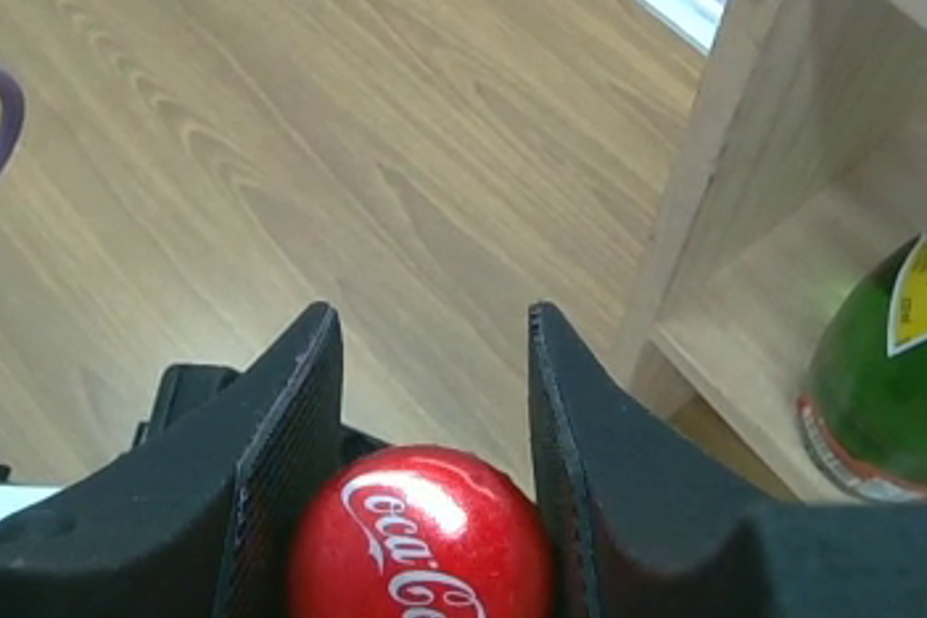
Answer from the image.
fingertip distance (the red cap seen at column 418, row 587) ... 2.1 inches
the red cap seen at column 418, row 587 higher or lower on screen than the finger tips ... lower
